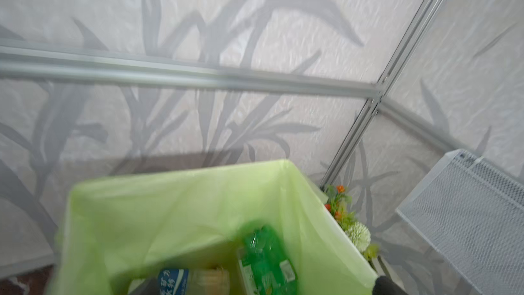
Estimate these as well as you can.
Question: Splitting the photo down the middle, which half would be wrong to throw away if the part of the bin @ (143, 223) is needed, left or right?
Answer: left

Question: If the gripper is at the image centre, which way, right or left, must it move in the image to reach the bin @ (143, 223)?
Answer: left

